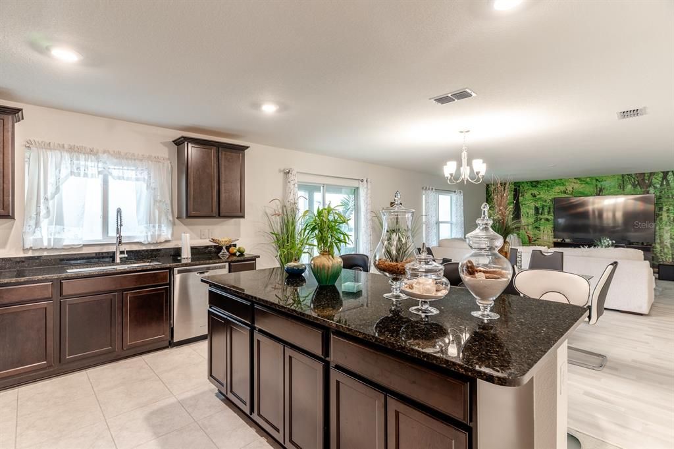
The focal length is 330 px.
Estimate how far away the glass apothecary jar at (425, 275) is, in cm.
154.0
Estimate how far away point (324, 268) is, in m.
2.19
